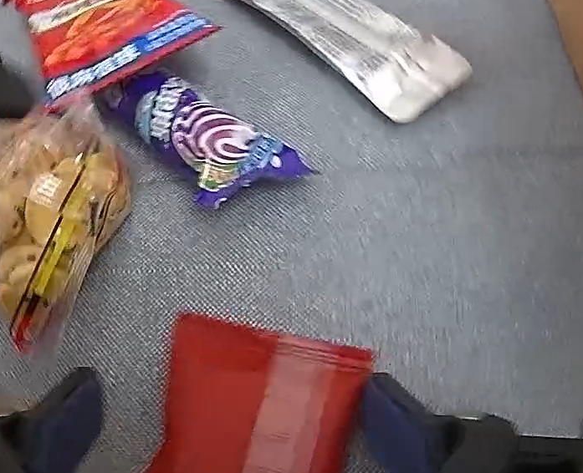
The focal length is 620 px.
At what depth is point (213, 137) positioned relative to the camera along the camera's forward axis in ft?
0.632

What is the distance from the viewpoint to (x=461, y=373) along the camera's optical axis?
16.6 cm

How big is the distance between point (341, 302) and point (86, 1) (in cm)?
17.4

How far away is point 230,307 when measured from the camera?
7.25 inches

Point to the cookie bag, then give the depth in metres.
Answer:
(33, 204), 0.168 metres

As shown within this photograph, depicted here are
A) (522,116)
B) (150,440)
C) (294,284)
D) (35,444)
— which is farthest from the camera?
(522,116)

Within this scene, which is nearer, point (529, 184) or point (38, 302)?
point (38, 302)

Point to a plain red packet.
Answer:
(255, 446)

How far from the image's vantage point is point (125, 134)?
225 mm

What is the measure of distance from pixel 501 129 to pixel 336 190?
6.3 centimetres

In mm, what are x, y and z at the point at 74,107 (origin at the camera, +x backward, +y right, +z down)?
(-184, -67, -41)

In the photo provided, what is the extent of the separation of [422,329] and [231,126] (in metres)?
0.086

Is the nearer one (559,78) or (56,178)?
(56,178)

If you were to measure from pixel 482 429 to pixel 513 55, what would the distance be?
17.8 cm

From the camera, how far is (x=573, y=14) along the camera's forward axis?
21.3cm

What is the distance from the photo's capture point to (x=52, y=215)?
0.551ft

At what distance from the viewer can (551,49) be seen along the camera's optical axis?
225mm

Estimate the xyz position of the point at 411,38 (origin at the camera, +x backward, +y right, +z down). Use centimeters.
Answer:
(-22.3, 4.6, -7.4)

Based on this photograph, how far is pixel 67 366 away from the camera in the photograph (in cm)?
18.0
